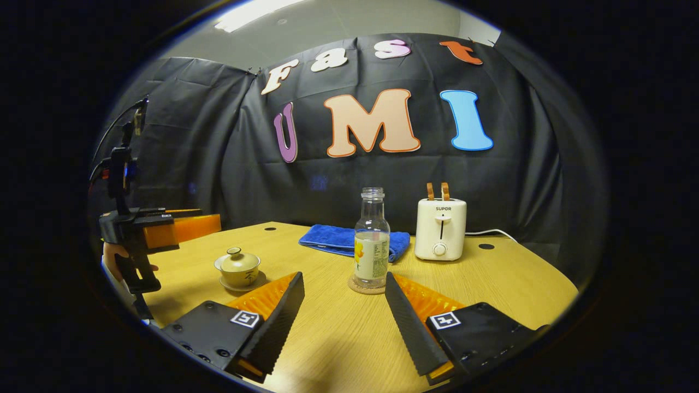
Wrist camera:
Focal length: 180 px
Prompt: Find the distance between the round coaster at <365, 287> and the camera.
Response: approximately 10.9 in

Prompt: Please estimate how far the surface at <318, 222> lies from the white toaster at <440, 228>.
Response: approximately 21.3 in

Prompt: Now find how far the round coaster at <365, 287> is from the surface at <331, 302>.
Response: approximately 2.7 in

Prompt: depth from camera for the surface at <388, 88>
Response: approximately 21.6 in

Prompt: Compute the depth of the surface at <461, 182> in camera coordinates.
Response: approximately 19.9 in

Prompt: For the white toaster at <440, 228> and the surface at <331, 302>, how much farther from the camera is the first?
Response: approximately 4.5 in

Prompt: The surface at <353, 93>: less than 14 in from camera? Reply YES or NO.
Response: NO

